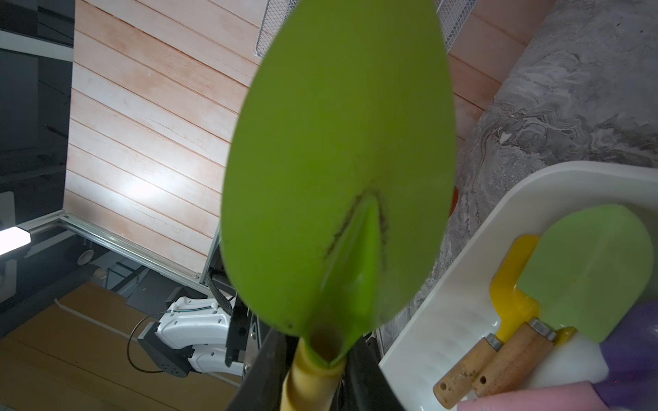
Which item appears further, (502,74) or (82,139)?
(82,139)

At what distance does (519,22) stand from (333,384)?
0.652 metres

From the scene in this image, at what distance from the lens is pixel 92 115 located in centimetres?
61.1

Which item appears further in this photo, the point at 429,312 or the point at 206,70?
the point at 206,70

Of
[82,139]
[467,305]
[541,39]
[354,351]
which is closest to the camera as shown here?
[354,351]

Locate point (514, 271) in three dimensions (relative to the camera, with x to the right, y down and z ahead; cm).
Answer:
(19.6, 6.2, 22.5)

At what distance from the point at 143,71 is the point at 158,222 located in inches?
14.94

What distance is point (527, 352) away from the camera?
0.636ft

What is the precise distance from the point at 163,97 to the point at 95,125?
0.223 m

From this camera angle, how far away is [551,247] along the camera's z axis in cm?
20.2

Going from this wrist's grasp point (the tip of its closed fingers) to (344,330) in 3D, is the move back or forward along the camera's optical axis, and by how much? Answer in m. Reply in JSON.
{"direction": "back", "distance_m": 0.026}

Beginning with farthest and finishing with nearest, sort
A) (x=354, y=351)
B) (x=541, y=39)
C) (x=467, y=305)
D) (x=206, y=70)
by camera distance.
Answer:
(x=206, y=70)
(x=541, y=39)
(x=467, y=305)
(x=354, y=351)

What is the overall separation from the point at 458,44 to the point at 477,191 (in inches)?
12.05

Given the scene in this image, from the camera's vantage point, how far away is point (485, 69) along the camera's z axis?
0.473 meters

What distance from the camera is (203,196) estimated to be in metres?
0.642

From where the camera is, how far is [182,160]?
0.619 meters

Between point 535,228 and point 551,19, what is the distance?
36.3 centimetres

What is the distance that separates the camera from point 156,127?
60.2 centimetres

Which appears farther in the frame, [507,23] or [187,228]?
[187,228]

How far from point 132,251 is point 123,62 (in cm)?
48.9

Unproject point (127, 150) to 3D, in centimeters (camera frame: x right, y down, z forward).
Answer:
(-51.5, -13.5, 62.9)

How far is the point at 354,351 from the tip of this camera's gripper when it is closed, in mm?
25

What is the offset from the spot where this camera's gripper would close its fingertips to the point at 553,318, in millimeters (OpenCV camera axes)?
(197, 39, 95)

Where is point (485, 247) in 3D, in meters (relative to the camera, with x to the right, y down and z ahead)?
(0.173, 0.042, 0.233)

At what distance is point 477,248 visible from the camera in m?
0.235

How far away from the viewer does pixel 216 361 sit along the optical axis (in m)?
0.380

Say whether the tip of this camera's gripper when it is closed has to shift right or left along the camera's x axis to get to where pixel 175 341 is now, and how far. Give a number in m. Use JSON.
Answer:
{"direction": "left", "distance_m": 0.228}
